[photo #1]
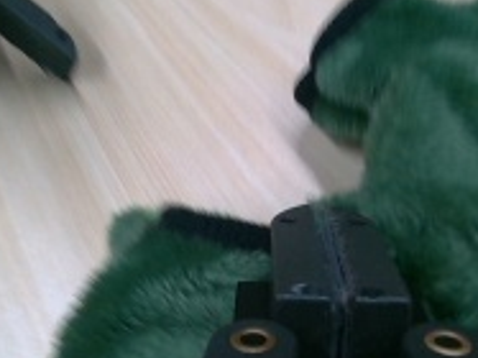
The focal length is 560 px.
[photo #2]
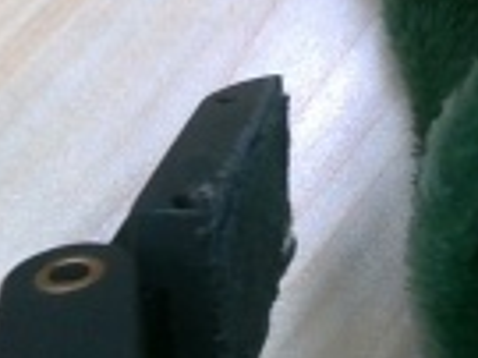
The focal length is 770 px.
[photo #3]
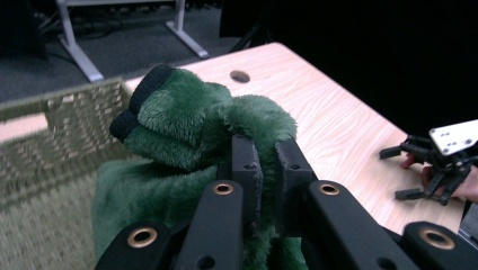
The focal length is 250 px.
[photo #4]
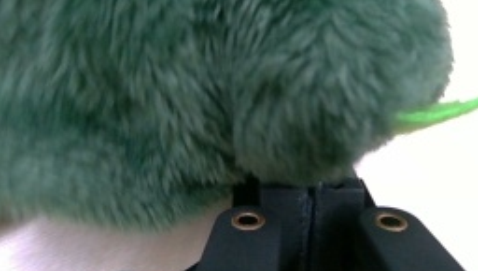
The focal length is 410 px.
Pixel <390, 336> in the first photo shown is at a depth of 72 millimetres.
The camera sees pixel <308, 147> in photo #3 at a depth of 482 millimetres.
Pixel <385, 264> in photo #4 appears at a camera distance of 60 millimetres.
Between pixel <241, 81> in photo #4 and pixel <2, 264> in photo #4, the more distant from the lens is pixel <2, 264> in photo #4.
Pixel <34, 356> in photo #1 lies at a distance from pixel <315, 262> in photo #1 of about 122 millimetres.
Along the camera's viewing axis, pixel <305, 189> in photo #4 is 79 millimetres out.
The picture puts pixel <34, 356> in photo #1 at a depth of 170 millimetres.
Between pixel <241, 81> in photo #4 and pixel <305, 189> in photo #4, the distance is 25 millimetres.
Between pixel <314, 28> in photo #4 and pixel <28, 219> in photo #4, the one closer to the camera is pixel <314, 28> in photo #4.
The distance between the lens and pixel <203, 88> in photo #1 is 220 millimetres.
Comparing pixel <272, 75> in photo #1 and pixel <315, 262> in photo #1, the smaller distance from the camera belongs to pixel <315, 262> in photo #1.
